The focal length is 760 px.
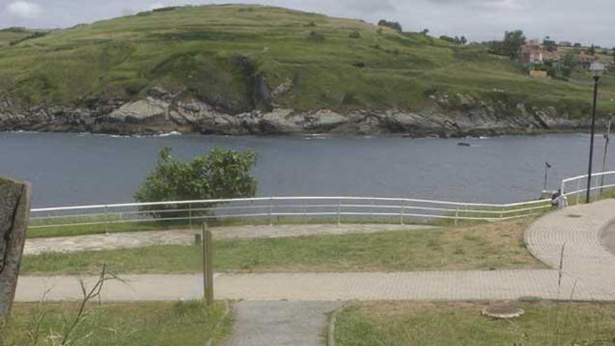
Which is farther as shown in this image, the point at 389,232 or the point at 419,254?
the point at 389,232

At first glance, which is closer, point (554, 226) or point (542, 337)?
point (542, 337)

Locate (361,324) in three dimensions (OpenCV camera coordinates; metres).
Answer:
(0.66, 1.84, 9.21)

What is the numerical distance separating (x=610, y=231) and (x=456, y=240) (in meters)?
4.19

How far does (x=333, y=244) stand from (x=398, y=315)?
634 centimetres

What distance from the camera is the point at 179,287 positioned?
477 inches

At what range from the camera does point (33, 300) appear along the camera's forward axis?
11.4 metres

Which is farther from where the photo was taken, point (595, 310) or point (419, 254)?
point (419, 254)

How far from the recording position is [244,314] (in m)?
10.0

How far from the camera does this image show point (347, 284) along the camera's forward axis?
1229 cm

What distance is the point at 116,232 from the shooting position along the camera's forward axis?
20.2m

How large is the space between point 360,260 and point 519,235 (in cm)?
407

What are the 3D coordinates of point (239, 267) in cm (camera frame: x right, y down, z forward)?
(-124, 172, 1388)

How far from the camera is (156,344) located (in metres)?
8.17

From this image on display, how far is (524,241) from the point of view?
1542cm

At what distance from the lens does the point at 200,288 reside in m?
11.9

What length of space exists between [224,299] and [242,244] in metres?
5.85

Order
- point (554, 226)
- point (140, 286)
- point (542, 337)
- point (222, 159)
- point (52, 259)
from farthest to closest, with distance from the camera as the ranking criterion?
point (222, 159)
point (554, 226)
point (52, 259)
point (140, 286)
point (542, 337)

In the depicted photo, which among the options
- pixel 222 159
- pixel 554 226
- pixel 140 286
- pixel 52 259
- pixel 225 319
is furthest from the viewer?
pixel 222 159

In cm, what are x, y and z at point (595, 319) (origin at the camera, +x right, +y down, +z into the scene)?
(317, 161, 836)

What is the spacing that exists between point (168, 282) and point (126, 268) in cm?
159

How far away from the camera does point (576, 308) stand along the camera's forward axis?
382 inches

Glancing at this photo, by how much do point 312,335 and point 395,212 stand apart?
30.3 meters
